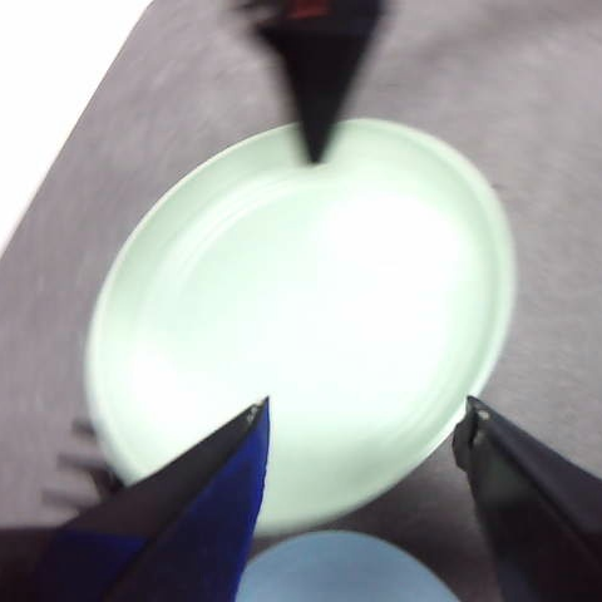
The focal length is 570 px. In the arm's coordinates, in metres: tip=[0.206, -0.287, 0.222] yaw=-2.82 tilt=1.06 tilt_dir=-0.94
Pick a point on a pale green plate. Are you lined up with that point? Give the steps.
Pale green plate: pixel (341, 287)
Spot straight below the gripper: (587, 588)
Offset right in the image: about -0.061 m
Offset up in the image: about 0.120 m
Image right, in the arm's axes = (cos(yaw), sin(yaw)) = (cos(-2.82), sin(-2.82)) = (-0.949, -0.316)
Image up, in the arm's axes = (-sin(yaw), cos(yaw)) = (0.316, -0.949)
Move = offset right * image right + offset up * image up = -0.061 * (-0.949, -0.316) + 0.120 * (0.316, -0.949) = (0.096, -0.095) m
Target = tip + move = (0.206, -0.287) + (0.096, -0.095) = (0.302, -0.382) m
Distance to move = sqrt(0.096^2 + (-0.095)^2) = 0.135 m
Lined up (within 0.02 m)? 0.135 >= 0.02, so no
